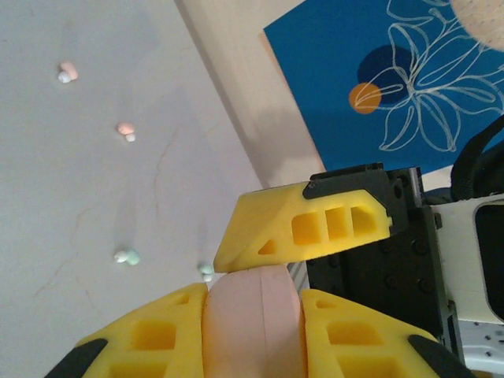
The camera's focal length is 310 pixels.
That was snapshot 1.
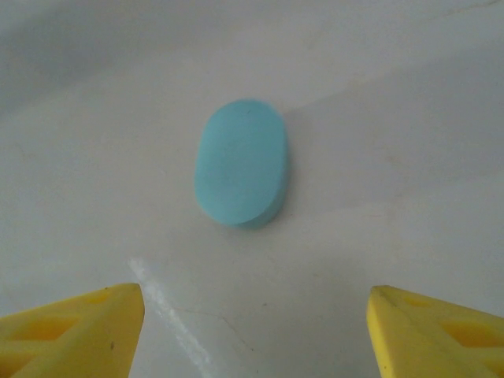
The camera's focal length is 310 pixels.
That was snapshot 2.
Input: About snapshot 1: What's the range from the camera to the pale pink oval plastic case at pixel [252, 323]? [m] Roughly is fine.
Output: ~0.07 m.
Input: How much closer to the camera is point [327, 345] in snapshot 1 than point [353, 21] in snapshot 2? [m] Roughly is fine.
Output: 0.11 m.
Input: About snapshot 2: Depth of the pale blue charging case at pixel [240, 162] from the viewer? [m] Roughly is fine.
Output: ~0.14 m.
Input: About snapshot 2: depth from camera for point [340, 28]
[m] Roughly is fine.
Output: ~0.17 m.
